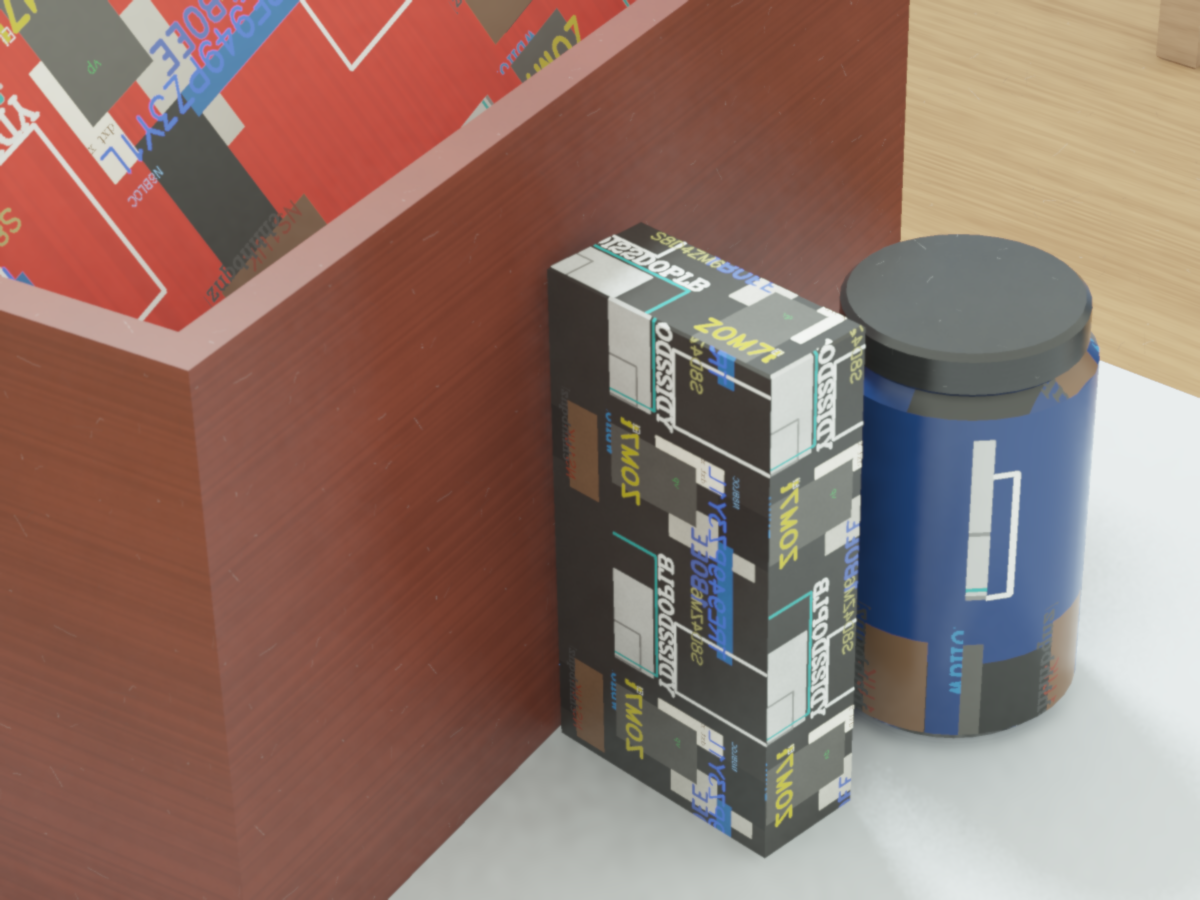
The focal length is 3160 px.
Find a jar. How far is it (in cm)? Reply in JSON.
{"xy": [970, 481], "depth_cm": 94.6}
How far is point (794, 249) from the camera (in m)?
1.071
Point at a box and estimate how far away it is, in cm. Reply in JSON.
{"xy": [706, 531], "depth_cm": 91.3}
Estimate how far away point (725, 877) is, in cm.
95.1
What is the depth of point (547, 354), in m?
0.939
